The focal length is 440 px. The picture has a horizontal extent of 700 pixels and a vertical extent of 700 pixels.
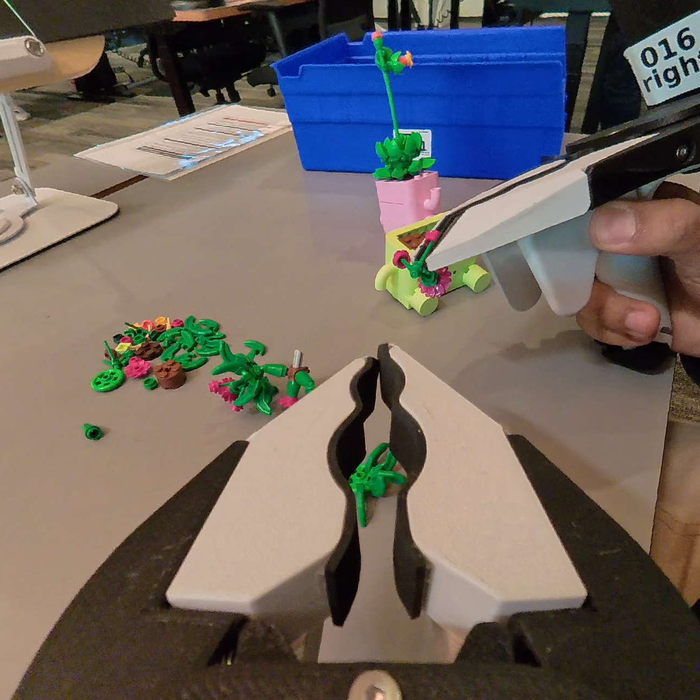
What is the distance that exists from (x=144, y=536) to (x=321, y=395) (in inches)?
1.96

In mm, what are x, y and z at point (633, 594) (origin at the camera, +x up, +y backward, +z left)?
(-37, -58, -42)

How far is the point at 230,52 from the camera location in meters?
2.620

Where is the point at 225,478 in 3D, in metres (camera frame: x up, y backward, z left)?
(-0.026, -0.085, 0.024)

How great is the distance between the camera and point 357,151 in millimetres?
514

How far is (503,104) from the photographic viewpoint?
1.412ft

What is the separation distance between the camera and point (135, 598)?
63 mm

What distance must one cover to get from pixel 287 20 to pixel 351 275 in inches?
94.61

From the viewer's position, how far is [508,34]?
563mm

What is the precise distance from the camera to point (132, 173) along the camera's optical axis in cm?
60.0

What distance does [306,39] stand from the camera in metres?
2.441

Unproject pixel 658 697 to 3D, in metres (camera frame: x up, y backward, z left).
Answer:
(-0.043, -0.046, -0.038)

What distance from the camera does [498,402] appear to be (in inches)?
9.39

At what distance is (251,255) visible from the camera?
404 mm
